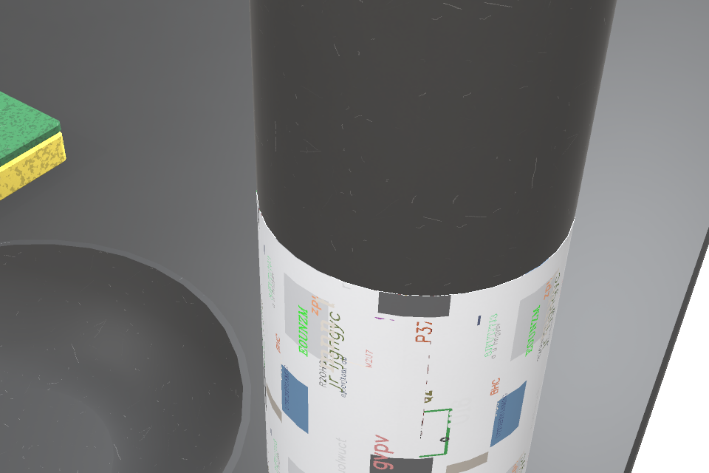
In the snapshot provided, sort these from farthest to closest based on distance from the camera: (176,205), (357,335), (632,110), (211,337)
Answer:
(632,110)
(176,205)
(211,337)
(357,335)

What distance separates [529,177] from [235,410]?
183 millimetres

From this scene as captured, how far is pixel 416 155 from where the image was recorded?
0.244 m

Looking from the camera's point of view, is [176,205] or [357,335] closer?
[357,335]

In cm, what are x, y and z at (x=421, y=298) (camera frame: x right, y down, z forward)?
(1.7, 1.5, 27.2)

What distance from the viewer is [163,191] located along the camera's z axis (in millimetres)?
555

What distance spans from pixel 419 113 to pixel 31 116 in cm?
37.0

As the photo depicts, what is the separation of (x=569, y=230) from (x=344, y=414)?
0.080 m

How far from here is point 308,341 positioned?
0.296m

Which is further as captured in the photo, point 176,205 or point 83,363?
point 176,205

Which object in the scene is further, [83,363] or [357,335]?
[83,363]

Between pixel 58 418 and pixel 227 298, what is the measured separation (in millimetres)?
96

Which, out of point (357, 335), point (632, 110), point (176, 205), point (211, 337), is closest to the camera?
point (357, 335)

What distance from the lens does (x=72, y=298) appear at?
1.518ft

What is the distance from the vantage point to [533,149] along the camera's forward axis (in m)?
0.251

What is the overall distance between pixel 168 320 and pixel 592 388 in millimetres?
178

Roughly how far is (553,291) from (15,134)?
1.113ft

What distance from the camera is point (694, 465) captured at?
1.237 meters

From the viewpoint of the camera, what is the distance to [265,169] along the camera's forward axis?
27.8cm

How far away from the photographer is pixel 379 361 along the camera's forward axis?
28.8 cm

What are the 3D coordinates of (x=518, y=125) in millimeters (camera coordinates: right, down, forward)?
(36, -25, 244)

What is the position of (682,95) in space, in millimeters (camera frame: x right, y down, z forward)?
(190, -82, 637)

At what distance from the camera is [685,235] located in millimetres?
538
